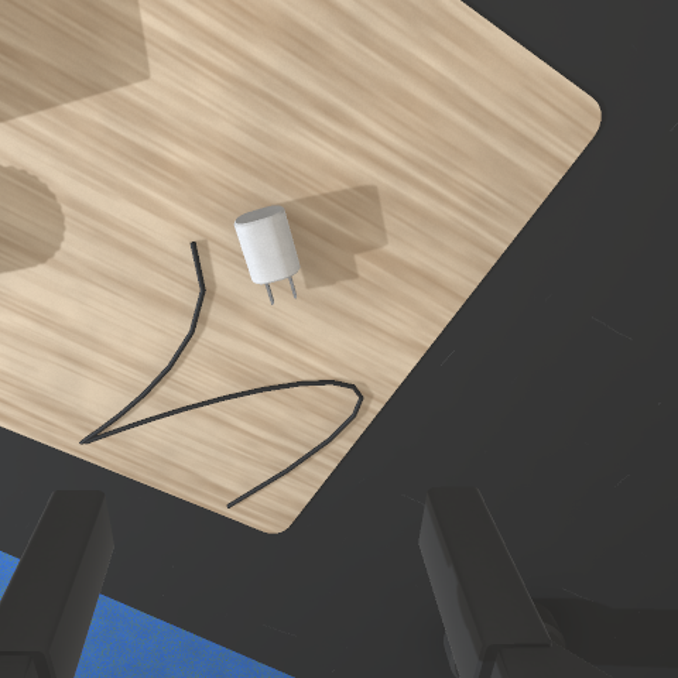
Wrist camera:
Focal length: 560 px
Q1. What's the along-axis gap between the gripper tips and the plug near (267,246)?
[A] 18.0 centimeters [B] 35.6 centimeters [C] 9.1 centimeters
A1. [A] 18.0 centimeters

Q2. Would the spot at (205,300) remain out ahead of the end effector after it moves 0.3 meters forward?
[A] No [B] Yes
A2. [A] No

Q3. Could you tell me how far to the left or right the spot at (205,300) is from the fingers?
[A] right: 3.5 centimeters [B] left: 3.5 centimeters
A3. [B] left: 3.5 centimeters

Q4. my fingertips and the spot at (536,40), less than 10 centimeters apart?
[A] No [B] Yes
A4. [A] No

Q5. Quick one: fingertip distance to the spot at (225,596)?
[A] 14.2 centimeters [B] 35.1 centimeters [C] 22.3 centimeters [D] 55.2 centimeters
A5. [B] 35.1 centimeters

